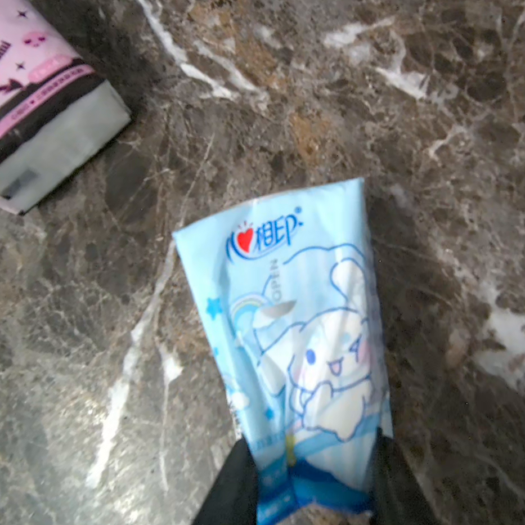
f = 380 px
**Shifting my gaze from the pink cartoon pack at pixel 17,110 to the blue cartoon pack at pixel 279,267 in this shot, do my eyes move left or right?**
Right.

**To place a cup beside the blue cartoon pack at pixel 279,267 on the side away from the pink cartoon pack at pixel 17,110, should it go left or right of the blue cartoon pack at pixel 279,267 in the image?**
Right.

